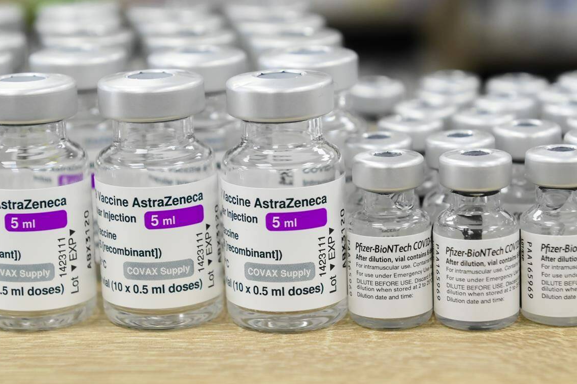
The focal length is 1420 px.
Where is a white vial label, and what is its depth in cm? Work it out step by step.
Position in the image: (159, 244)
Endpoints: (146, 188), (173, 307)
Size in the image = √((173 - 146)² + (307 - 188)²) = 122 px
Actual size ≈ 2.3 cm
Distance from the camera = focal length × actual size / size in the image = 1420 × 2.3 / 122 = 26.8 cm
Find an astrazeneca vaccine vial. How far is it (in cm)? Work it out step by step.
Position in the image: (283, 205)
Endpoints: (279, 69), (287, 330)
Size in the image = √((287 - 279)² + (330 - 69)²) = 261 px
Actual size ≈ 4.9 cm
Distance from the camera = focal length × actual size / size in the image = 1420 × 4.9 / 261 = 26.7 cm
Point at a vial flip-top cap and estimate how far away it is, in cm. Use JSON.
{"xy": [23, 99], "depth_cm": 26.1}
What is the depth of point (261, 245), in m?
0.264
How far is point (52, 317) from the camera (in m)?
0.276
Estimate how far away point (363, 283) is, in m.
0.267
